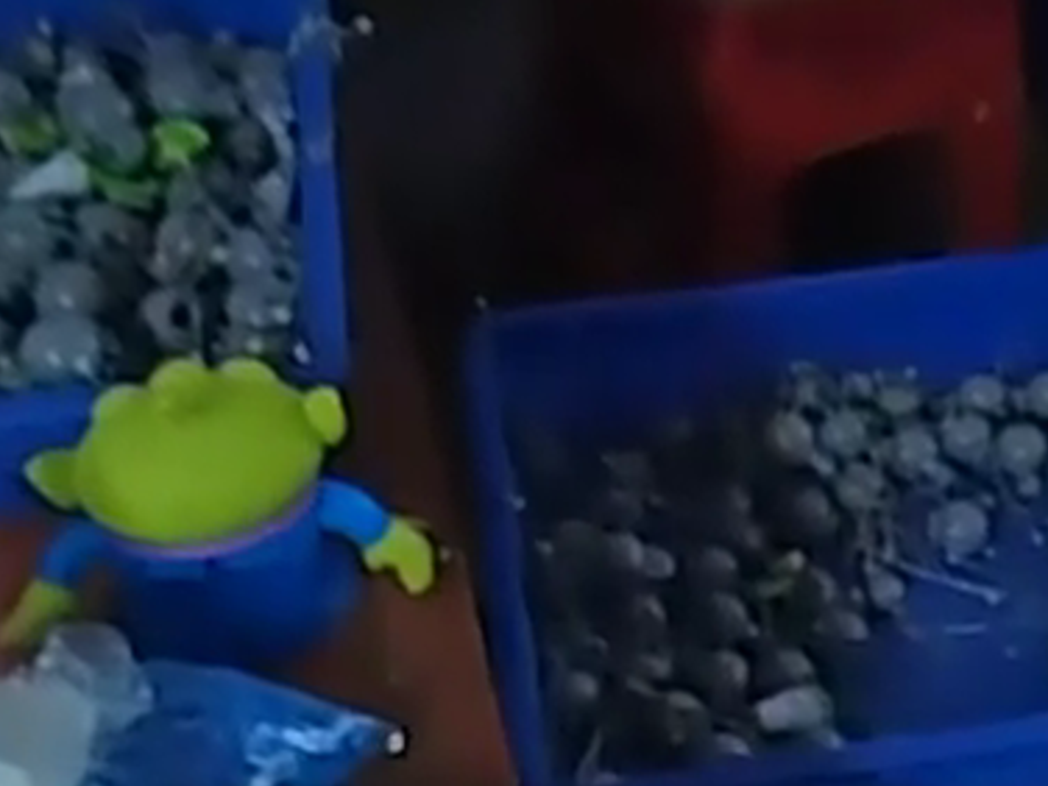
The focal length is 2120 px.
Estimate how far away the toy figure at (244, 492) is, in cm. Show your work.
Edge pixels: (35, 572), (438, 572)
True size ≈ 16.0 cm
Apparent size = 438 - 35 = 403 px
Depth = focal length * true size / apparent size = 2120 * 16.0 / 403 = 84.2 cm
